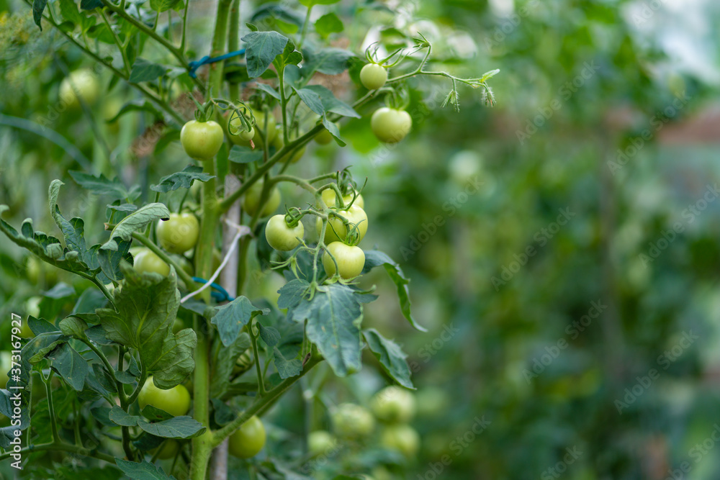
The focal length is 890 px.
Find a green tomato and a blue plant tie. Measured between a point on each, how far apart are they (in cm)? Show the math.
Green tomato: pixel (165, 398), depth: about 83.0 cm
Blue plant tie: pixel (212, 60), depth: about 85.4 cm
Offset across the image: about 32.3 cm
Depth offset = 85.4 - 83.0 = 2.4 cm
Distance = sqrt(offset across the image^2 + depth offset^2) = sqrt(32.3^2 + 2.4^2) = 32.4 cm
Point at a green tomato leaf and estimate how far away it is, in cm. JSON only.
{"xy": [152, 325], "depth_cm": 74.4}
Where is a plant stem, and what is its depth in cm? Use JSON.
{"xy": [263, 402], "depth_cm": 80.0}
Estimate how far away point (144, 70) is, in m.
0.861
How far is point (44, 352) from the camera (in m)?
0.748
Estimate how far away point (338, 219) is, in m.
0.770
